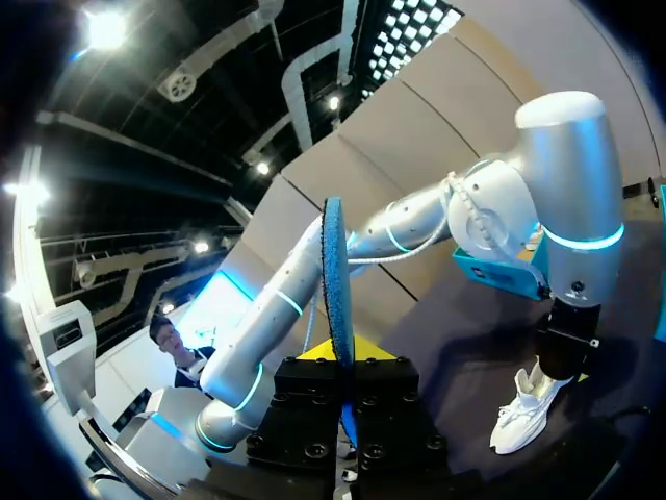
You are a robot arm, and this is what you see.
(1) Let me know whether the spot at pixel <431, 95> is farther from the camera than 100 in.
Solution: No
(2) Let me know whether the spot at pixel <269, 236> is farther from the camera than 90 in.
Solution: No
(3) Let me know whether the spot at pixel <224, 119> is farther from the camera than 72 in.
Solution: Yes
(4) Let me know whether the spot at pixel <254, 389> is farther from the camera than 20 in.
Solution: No
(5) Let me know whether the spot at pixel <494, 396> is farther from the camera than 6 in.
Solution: Yes
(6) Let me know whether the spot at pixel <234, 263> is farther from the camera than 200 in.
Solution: No
